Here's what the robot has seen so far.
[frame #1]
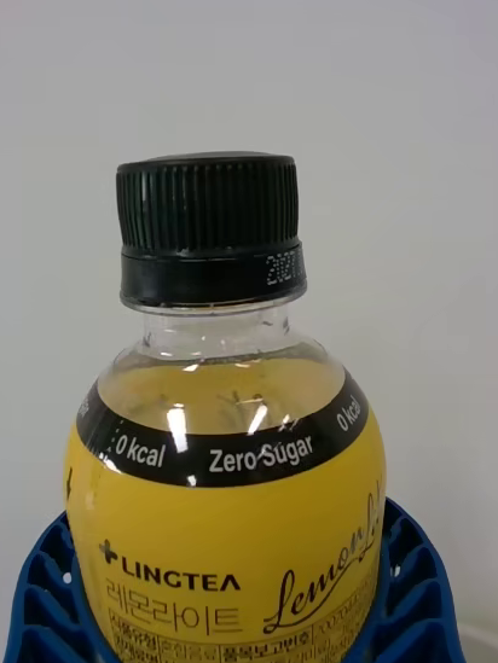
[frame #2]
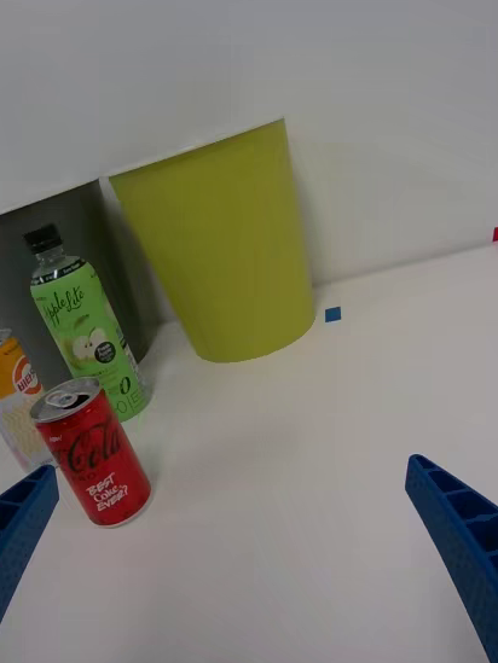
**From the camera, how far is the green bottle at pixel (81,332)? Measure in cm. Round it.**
44

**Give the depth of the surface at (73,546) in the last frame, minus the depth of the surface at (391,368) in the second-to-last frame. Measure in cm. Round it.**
9

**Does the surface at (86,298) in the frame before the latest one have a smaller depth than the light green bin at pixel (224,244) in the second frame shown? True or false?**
true

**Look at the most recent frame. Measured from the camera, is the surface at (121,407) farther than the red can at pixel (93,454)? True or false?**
true

